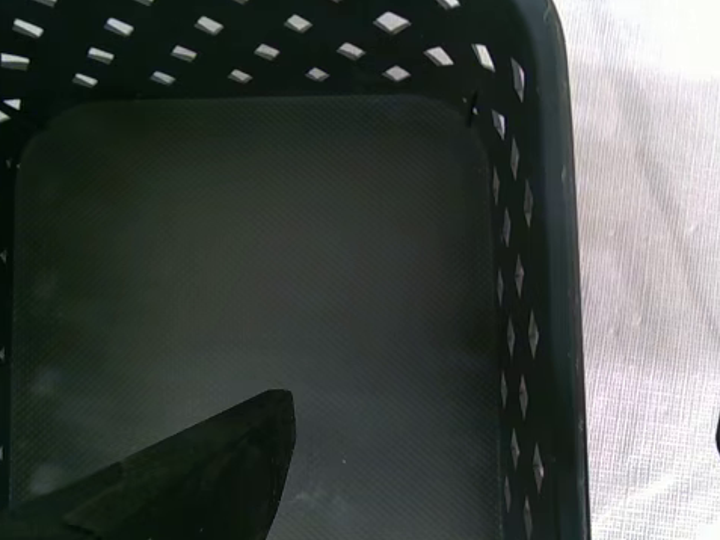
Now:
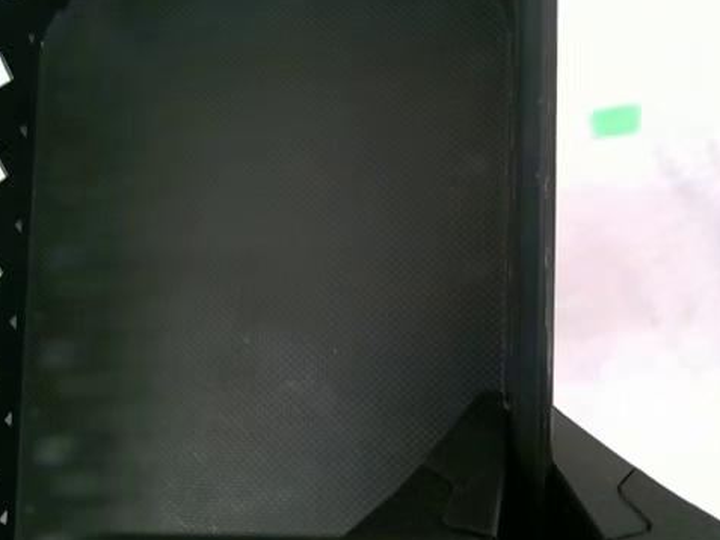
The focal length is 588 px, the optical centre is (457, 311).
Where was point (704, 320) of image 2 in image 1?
out of view
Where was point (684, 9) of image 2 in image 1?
out of view
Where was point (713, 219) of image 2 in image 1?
out of view
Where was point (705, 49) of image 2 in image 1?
out of view
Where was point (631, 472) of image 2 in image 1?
on the gripper
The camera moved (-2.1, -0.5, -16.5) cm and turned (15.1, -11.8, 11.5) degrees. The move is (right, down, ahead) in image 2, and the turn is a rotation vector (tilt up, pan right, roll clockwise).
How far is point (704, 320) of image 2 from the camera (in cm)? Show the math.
Same point in image 1: out of view, so can't triangulate
Estimated depth ≈ 30.1 cm
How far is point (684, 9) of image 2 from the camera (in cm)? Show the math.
Same point in image 1: out of view, so can't triangulate
Estimated depth ≈ 35.8 cm
